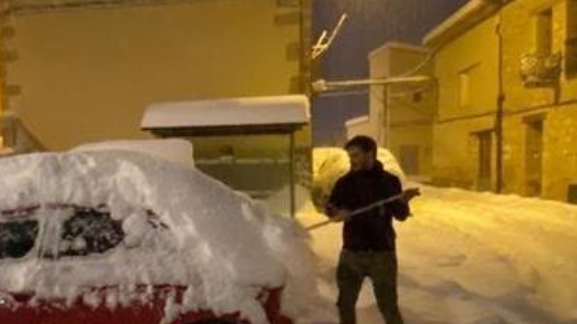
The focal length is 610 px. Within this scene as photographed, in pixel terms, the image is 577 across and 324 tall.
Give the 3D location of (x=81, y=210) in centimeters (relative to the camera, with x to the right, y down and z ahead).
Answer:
(-136, 31, 385)

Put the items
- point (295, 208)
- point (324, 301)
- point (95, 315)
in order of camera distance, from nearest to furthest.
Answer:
point (95, 315), point (324, 301), point (295, 208)

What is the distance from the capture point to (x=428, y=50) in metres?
27.8

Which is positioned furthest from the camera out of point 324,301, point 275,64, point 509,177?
point 509,177

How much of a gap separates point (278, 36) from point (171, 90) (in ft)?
9.22

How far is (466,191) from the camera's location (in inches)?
866

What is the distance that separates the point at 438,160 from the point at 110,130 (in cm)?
1493

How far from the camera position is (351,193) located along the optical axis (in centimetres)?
488

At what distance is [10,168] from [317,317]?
3025 mm

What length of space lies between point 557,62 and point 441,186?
842 centimetres

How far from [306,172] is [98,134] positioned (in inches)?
202

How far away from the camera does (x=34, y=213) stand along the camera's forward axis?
3.75 m

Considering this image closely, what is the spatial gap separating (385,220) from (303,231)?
603mm

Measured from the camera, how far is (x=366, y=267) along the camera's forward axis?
16.0ft

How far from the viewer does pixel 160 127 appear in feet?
37.3

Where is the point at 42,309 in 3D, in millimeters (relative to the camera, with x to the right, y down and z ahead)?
(-1501, 903, 3508)

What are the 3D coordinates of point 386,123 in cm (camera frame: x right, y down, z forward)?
(430, -175, 3103)

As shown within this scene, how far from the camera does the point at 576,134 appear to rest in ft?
55.8

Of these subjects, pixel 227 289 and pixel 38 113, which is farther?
pixel 38 113

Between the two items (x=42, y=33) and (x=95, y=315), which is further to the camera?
(x=42, y=33)

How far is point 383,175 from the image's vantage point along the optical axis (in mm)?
4949

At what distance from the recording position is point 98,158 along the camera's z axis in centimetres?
432
